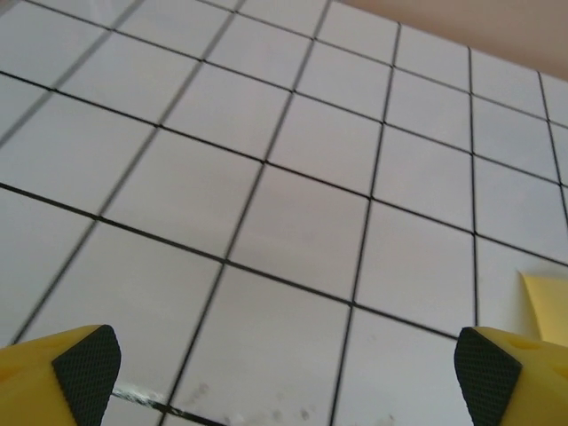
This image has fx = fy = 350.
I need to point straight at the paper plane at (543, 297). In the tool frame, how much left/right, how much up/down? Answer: right 217 mm; down 120 mm
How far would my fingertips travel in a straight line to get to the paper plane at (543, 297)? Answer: 297 mm
